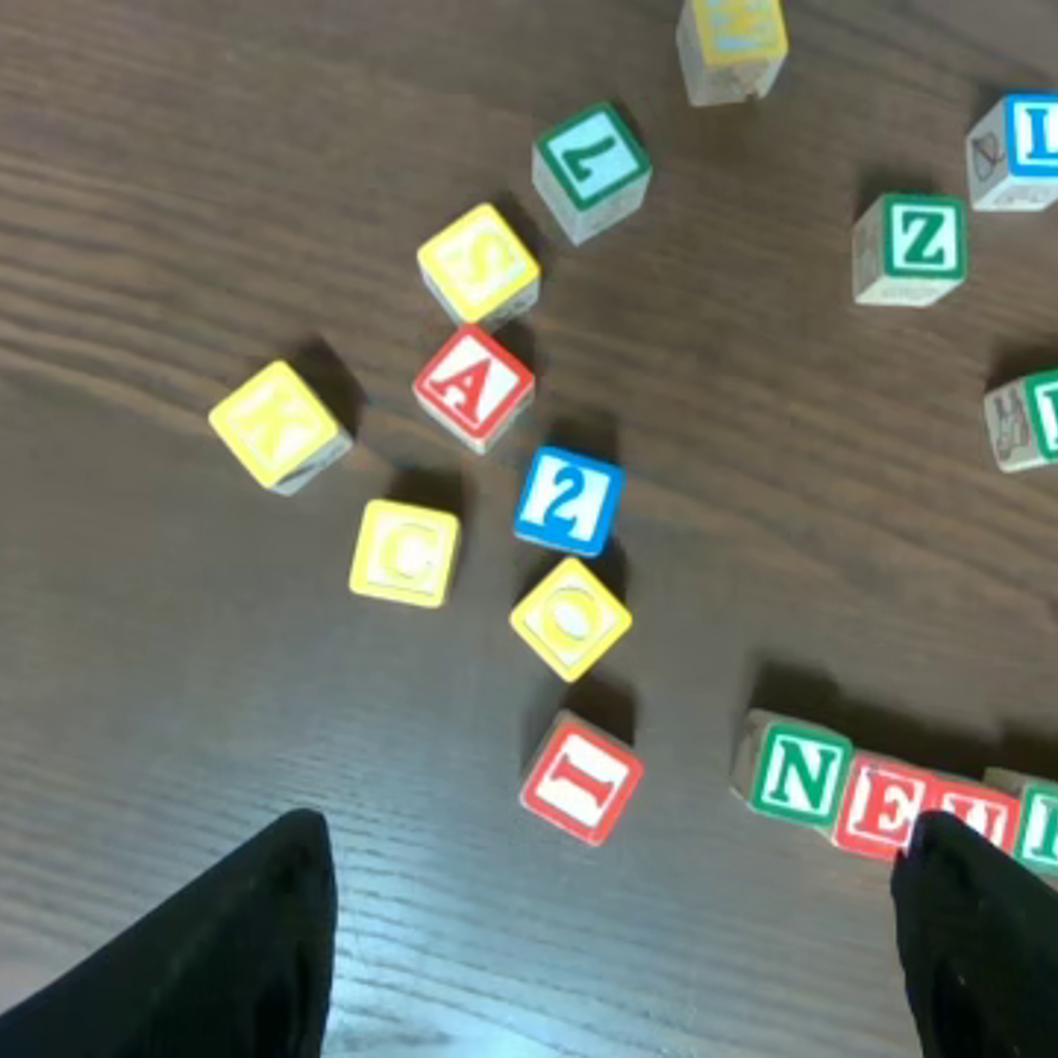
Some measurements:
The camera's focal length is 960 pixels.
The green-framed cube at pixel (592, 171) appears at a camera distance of 31.6 centimeters.
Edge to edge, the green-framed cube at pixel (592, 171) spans 3.8 centimeters.
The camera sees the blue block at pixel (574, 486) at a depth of 30.9 centimeters.
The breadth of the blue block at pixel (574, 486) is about 3.0 centimeters.
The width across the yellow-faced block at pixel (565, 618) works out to 3.0 centimeters.
